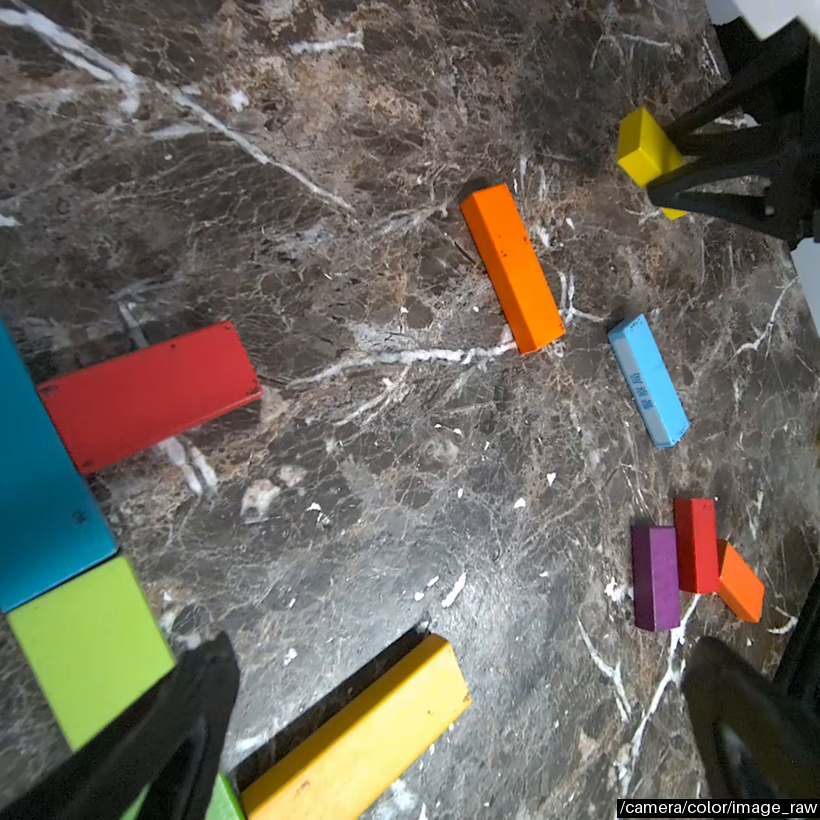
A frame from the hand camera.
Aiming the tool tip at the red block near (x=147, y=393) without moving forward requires 102 millimetres to the left and 19 millimetres up.
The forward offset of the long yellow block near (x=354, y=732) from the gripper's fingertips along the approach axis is 41 millimetres.
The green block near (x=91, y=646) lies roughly 118 millimetres from the fingertips.
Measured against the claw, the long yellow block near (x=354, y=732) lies left.
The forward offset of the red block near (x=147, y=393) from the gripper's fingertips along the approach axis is 77 millimetres.
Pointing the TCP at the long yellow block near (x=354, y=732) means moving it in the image down.
